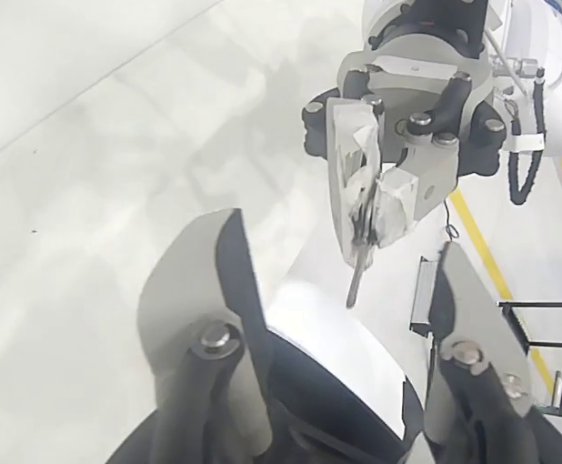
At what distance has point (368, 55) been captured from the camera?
0.204m

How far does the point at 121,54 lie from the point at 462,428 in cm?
25.7

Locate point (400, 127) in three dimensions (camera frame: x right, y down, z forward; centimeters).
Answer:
(5.3, -4.7, 19.1)

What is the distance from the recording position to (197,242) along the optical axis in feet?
0.358

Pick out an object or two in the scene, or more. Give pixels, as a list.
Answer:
- small metal key (354,279)

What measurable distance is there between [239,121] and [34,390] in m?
0.199

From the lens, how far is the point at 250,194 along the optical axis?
1.046 ft

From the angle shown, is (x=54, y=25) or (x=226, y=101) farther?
(x=226, y=101)

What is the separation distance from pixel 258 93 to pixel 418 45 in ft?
0.477

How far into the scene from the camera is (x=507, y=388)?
7.6 cm

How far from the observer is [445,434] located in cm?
8.0

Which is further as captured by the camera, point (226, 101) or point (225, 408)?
point (226, 101)

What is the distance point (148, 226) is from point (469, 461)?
0.229 meters

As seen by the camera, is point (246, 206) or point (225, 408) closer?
point (225, 408)

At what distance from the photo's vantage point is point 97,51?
25.0 centimetres

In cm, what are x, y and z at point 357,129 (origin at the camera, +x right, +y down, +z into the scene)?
(2.5, -3.3, 13.9)

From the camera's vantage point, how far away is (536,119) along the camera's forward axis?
24.9cm

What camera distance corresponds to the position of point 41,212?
0.230 metres
